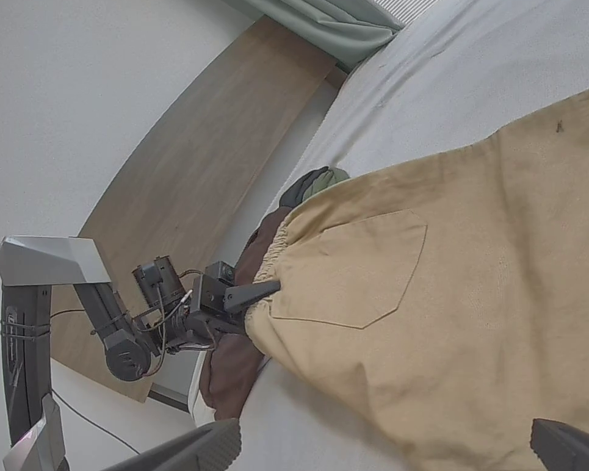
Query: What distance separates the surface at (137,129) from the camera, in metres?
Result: 1.05 m
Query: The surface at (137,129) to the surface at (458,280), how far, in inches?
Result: 46 in
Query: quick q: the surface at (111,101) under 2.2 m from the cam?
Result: yes
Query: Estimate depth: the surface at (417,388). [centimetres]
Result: 15 cm
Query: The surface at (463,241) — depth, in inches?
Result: 8 in
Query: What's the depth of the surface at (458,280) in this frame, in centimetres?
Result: 18 cm
